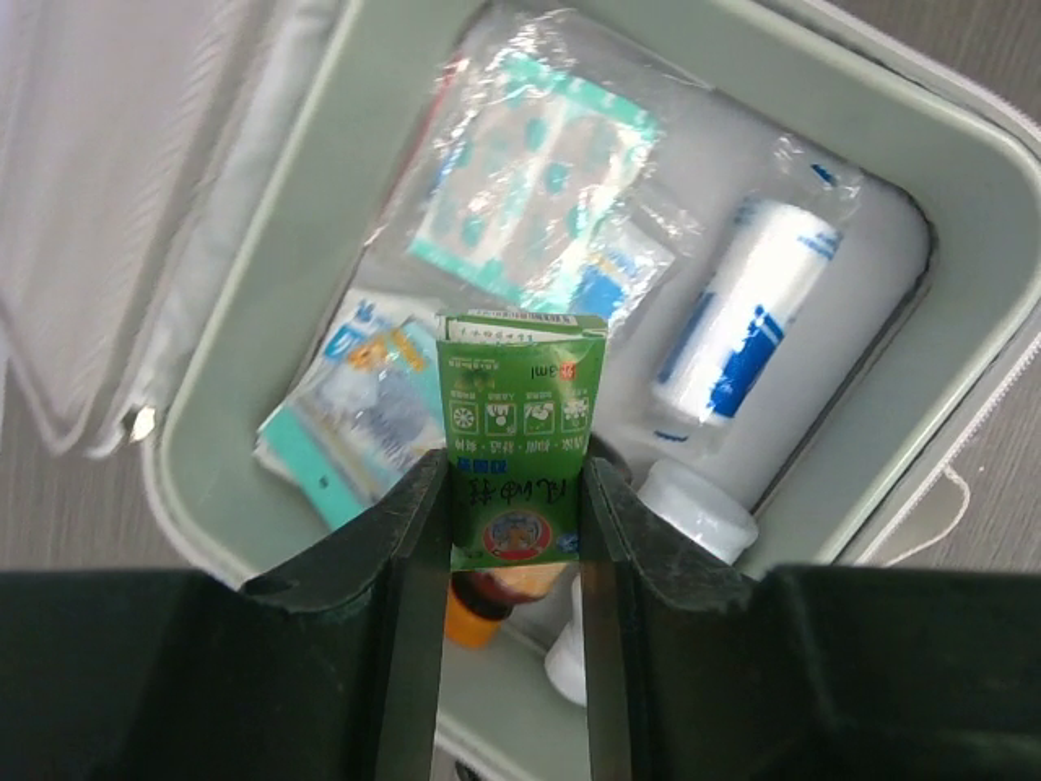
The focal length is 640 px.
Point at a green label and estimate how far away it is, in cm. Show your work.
Position in the image: (518, 373)
Edge pixels: (448, 440), (588, 440)
Apparent size = 588 - 448 = 140 px
Actual size ~ 2.9 cm
Depth = focal length * actual size / apparent size = 640 * 2.9 / 140 = 13.3 cm
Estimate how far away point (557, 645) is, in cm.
26.2
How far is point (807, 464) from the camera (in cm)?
24.0
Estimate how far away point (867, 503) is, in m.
0.182
